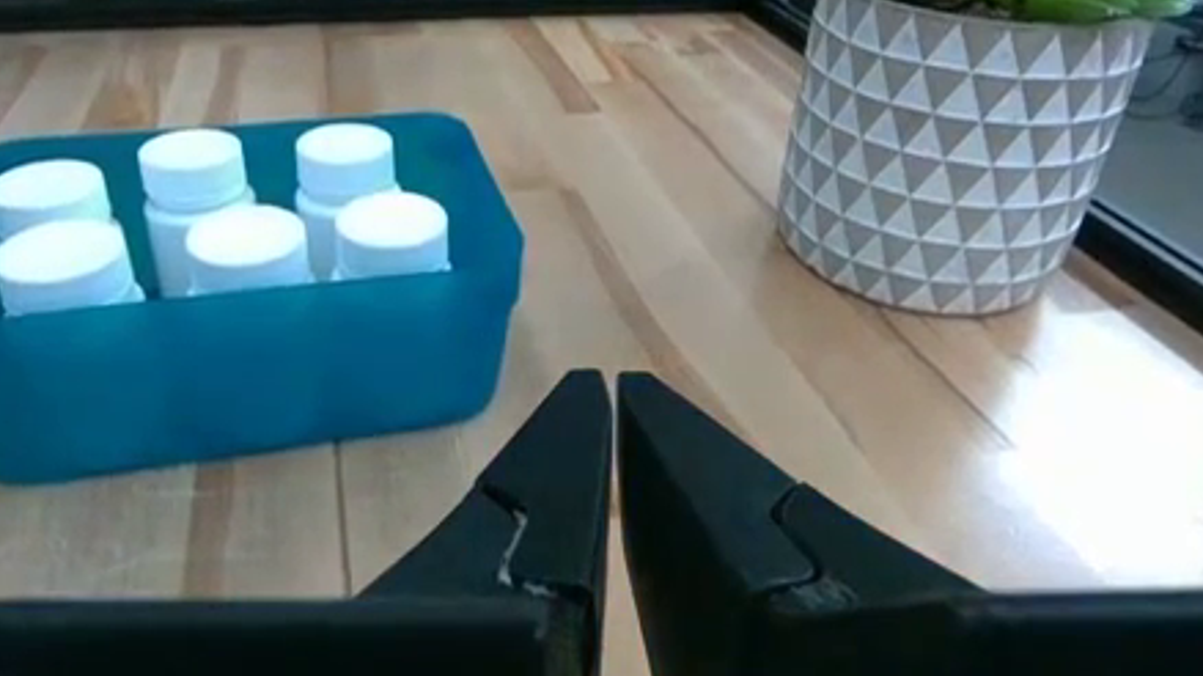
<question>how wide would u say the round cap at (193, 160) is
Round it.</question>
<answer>3 cm</answer>
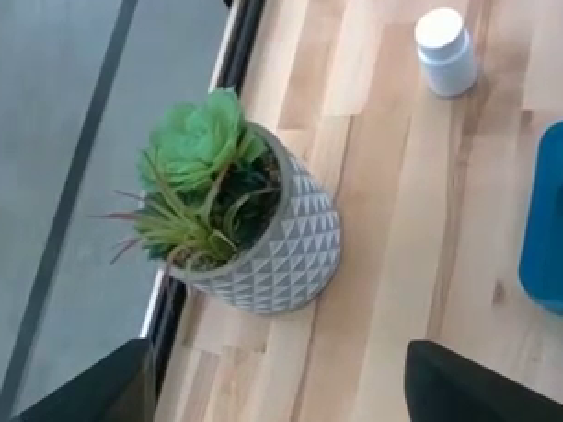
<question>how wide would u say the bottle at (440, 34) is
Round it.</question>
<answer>4 cm</answer>
